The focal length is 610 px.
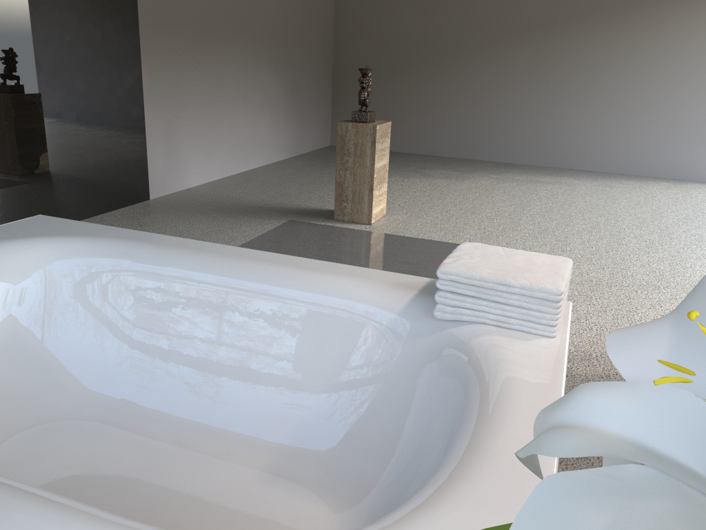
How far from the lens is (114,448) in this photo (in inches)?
69.7

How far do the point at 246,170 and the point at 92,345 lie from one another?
4253 mm

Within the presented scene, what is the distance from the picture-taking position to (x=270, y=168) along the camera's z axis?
246 inches

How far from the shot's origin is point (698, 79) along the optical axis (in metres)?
6.39

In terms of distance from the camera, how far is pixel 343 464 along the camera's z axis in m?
1.66

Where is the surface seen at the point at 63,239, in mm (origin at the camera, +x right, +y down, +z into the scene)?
(-986, -65, 2078)

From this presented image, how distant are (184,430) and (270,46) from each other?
5106 millimetres

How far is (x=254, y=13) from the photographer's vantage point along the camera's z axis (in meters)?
5.80

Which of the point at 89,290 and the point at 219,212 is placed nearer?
the point at 89,290

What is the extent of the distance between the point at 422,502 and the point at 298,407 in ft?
2.90

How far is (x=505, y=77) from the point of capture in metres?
7.05

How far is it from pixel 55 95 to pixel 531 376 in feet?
11.7

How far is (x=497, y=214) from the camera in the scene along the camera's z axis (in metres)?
4.81

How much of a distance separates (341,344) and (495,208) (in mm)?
3517

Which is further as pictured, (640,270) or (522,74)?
(522,74)

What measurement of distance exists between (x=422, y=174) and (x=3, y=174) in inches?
155

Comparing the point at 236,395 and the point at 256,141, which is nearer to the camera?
the point at 236,395

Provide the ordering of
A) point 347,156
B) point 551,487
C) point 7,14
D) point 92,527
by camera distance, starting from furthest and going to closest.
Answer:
point 347,156 > point 7,14 > point 92,527 > point 551,487

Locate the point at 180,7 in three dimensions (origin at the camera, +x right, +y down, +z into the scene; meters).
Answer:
(-1.34, -1.96, 4.77)

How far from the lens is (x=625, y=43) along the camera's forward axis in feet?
21.4

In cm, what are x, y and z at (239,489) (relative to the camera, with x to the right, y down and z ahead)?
(-30, 61, 163)

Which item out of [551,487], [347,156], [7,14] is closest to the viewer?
[551,487]

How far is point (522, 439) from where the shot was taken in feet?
3.55
